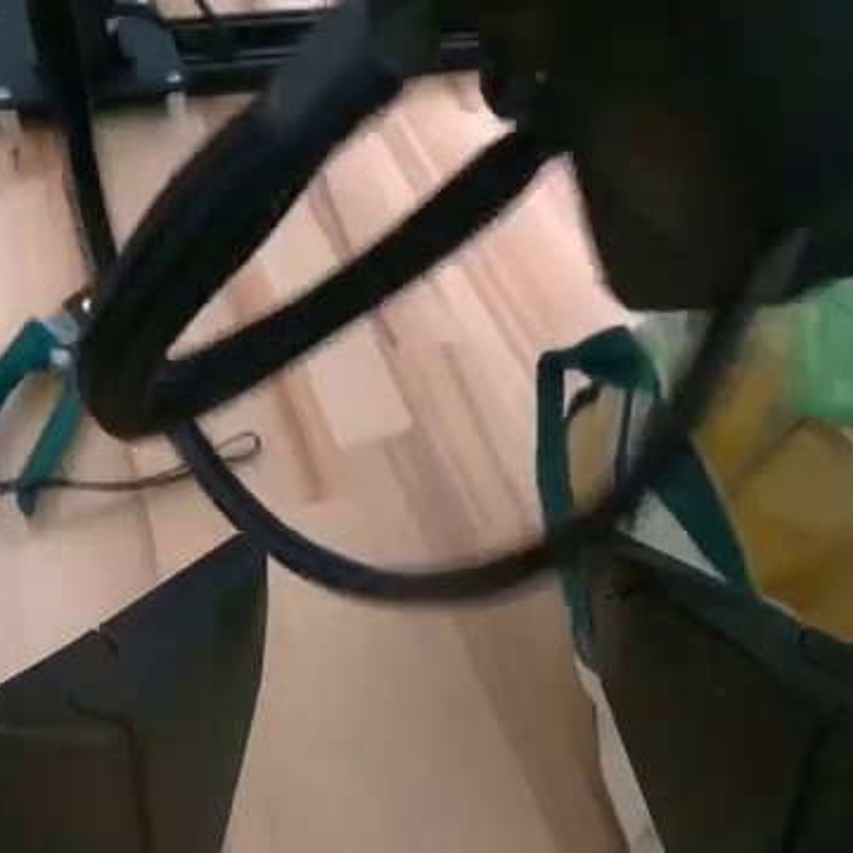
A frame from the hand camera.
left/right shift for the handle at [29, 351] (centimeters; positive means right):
-16.8
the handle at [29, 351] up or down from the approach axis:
down
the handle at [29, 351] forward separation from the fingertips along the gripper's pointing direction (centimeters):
25.9
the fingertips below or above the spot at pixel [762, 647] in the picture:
above
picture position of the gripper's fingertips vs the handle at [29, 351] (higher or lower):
lower
